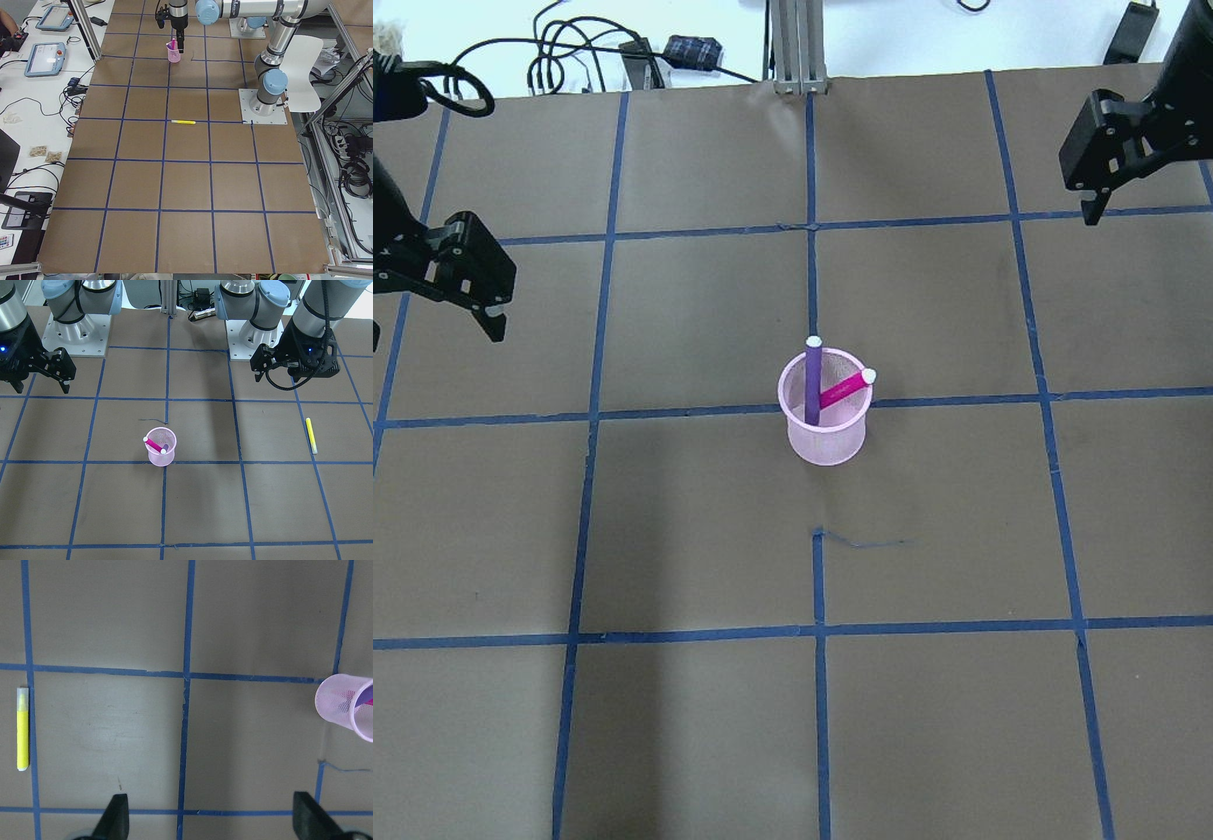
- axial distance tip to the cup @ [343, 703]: 22.8 cm.
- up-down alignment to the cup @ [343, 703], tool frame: 2.9 cm up.
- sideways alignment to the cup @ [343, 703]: 21.0 cm right.
